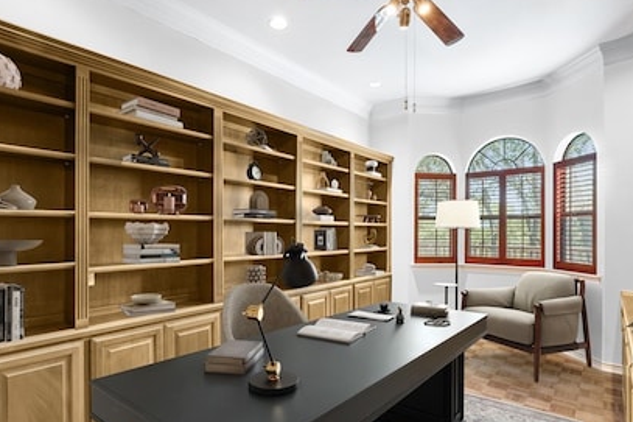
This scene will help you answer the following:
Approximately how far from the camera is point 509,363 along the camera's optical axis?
12.7ft

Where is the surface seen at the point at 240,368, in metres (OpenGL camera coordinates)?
(-0.27, -0.57, -1.38)

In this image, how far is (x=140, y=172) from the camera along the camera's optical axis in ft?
9.64

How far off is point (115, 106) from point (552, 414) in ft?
12.4

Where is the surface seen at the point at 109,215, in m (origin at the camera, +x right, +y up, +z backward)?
(-1.29, -0.04, -2.46)

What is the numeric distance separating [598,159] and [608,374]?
208cm

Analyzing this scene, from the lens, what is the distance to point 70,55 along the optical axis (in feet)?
7.67

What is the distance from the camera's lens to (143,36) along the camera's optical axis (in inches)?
120

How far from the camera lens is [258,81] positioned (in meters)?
4.00

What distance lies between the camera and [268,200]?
12.9ft

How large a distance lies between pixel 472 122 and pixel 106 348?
492cm

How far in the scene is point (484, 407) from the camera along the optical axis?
2.90 meters

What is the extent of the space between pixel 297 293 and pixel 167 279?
1.25 meters

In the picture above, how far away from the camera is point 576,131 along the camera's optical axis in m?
4.43

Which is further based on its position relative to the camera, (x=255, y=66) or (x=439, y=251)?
(x=439, y=251)

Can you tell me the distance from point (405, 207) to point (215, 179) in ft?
10.3

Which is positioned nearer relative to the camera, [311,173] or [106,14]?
[106,14]

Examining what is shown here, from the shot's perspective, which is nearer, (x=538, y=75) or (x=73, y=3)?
(x=73, y=3)

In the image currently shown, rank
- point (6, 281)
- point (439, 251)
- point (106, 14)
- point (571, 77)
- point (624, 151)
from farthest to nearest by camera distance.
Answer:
point (439, 251), point (571, 77), point (624, 151), point (106, 14), point (6, 281)

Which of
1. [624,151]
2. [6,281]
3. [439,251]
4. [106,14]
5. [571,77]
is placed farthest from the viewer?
[439,251]

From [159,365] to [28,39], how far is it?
1881 millimetres

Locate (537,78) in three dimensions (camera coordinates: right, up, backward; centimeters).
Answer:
(250, 147, -476)

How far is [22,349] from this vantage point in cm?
198
